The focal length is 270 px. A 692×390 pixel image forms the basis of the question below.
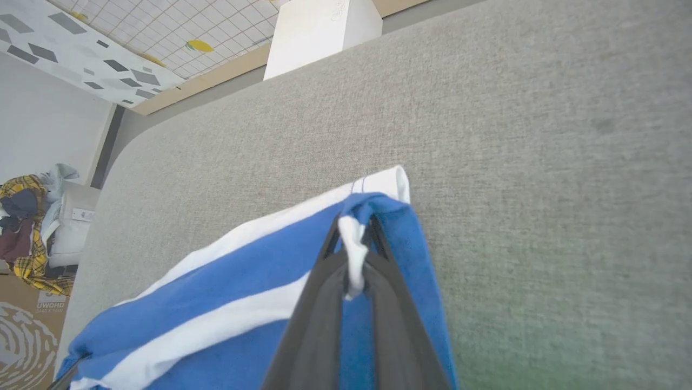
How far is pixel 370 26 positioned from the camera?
23.29 inches

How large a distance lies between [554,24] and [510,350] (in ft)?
0.448

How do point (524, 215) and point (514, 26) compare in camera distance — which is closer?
point (524, 215)

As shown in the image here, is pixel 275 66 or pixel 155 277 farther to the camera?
pixel 275 66

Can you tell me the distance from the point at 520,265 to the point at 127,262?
32.9 centimetres

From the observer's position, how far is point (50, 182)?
100.9 cm

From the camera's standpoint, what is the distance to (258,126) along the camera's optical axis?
0.210 m

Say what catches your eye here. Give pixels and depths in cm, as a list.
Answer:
- white box (319, 33): 54.8 cm
- garment (244, 271): 13.7 cm

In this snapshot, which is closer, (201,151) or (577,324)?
(577,324)

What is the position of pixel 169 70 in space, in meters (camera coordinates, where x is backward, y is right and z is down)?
(-0.946, -0.637, -0.448)

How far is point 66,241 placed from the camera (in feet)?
3.398

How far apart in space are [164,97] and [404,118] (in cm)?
135.8

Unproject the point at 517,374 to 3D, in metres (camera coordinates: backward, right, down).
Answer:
(-0.085, 0.056, 0.059)

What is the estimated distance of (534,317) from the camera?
0.087m

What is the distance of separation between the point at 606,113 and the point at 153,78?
1303mm

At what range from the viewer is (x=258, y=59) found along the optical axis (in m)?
0.852

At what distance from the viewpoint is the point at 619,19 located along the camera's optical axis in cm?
10.1

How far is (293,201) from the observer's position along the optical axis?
160 millimetres
